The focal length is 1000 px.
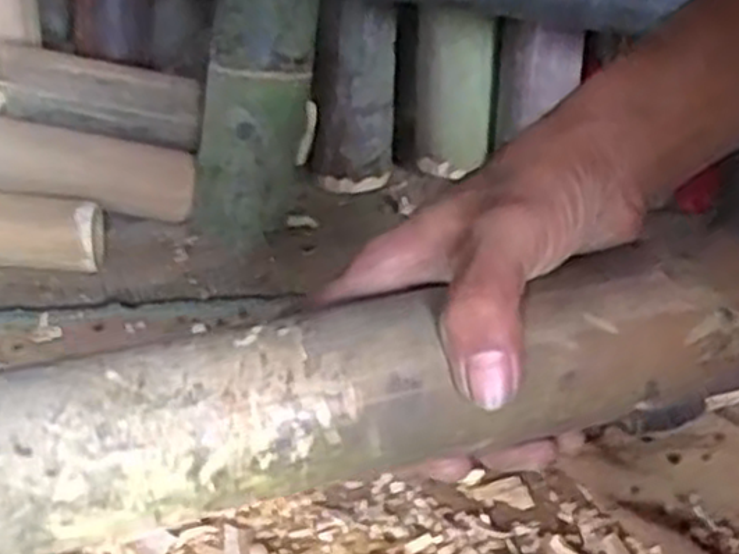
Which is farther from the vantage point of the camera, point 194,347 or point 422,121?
point 422,121

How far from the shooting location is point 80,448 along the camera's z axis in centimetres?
30.9

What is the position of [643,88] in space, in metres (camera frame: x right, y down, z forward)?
(0.102, -0.070, 0.383)

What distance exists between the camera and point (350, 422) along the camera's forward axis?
330 millimetres

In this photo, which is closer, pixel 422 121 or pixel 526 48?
pixel 526 48

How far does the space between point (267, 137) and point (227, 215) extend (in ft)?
0.225

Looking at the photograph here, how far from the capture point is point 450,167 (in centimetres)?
87.2

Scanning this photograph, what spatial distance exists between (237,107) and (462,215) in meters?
0.383

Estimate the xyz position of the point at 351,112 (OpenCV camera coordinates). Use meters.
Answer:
(-0.015, -0.133, 0.816)

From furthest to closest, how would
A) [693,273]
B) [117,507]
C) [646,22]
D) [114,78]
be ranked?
1. [114,78]
2. [646,22]
3. [693,273]
4. [117,507]

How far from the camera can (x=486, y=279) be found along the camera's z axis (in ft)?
1.077

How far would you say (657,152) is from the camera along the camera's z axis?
382mm

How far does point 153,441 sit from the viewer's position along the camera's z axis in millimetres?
314

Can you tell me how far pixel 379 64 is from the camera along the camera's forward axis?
0.811m

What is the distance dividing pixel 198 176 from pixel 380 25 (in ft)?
0.607

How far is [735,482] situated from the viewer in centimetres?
64.8

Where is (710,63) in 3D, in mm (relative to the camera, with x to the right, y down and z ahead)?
(131, -82, 397)

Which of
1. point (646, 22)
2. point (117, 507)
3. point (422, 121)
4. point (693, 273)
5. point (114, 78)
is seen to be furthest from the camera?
point (422, 121)

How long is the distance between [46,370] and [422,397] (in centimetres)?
12.5

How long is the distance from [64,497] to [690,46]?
0.283 metres

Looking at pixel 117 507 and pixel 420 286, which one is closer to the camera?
pixel 117 507

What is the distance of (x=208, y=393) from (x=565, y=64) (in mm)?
593

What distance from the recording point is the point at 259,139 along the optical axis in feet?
2.370
